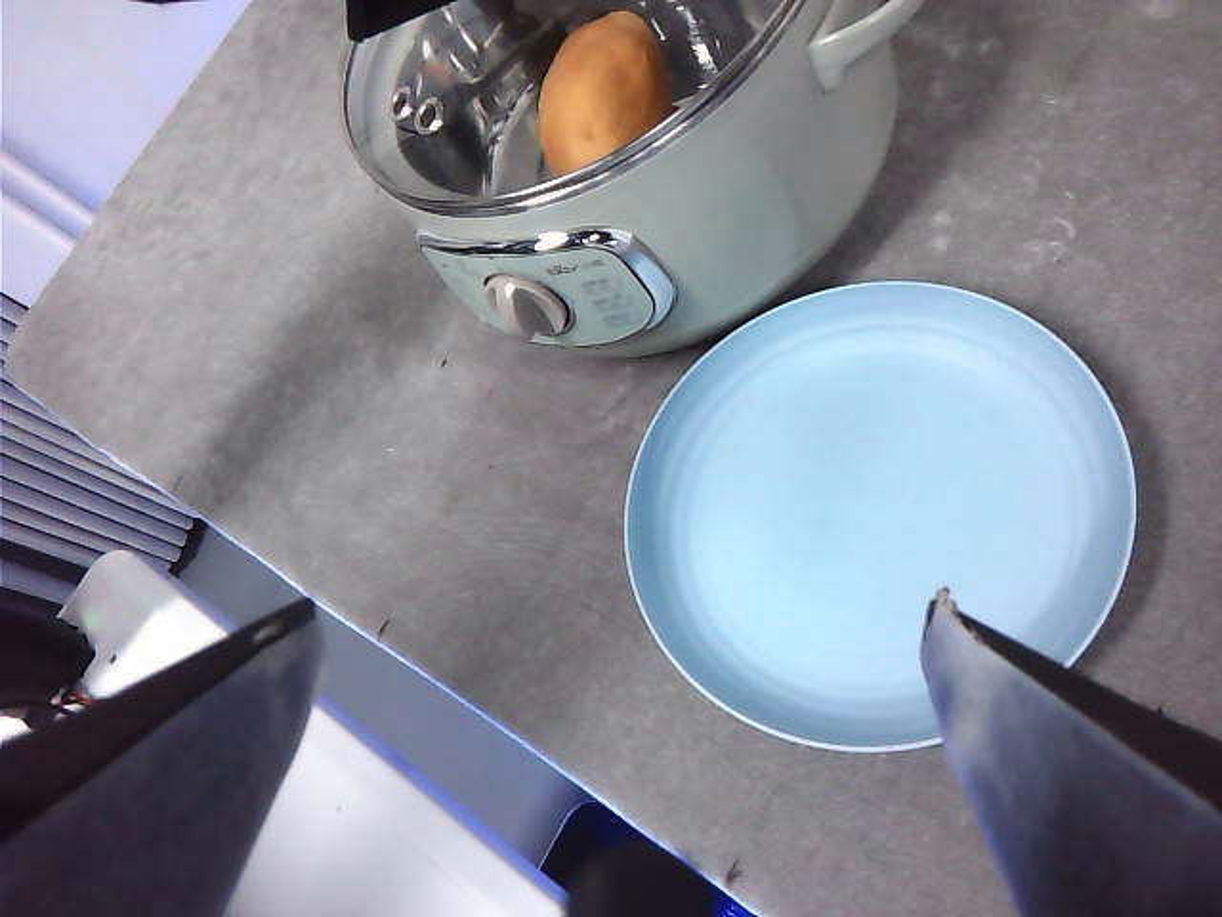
- If the lid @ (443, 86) were pushed sideways until it fit snugly against the handle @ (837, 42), which way would it travel in the photo, right or left?
- right
- An instruction says 'move ___ from the lid to reach the handle' in the camera's view. Which word would make it wrong, left or right?
- left
